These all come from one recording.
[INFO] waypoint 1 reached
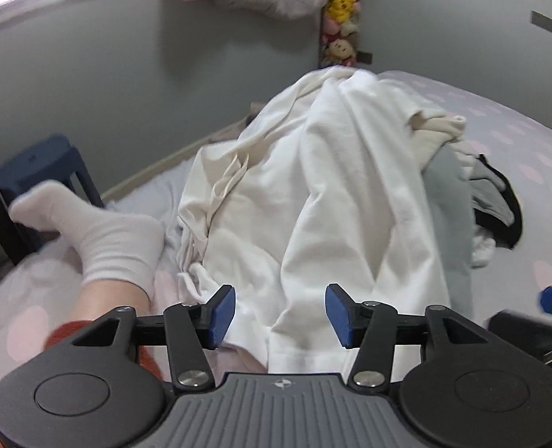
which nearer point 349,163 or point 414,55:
Point 349,163
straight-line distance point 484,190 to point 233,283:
13 inches
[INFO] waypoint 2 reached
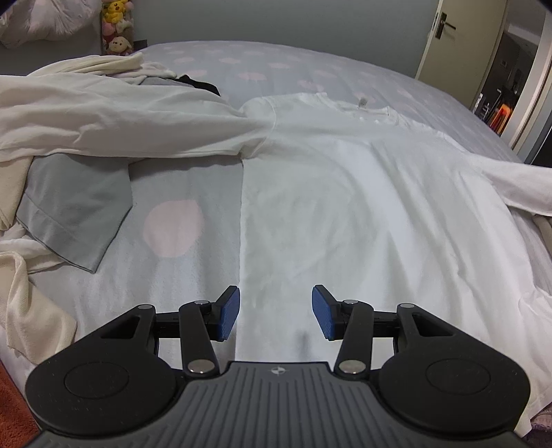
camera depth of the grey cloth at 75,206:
8 inches
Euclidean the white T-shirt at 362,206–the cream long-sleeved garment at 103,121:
12 inches
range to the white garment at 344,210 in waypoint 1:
10 inches
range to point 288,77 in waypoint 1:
70 inches
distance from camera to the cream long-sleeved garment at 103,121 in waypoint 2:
9 inches
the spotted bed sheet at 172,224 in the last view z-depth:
9 inches
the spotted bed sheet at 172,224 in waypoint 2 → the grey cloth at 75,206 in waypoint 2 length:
4 inches
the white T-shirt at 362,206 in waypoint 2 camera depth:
11 inches
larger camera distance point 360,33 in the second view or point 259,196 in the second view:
Point 360,33 in the second view
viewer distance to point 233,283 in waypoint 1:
10 inches
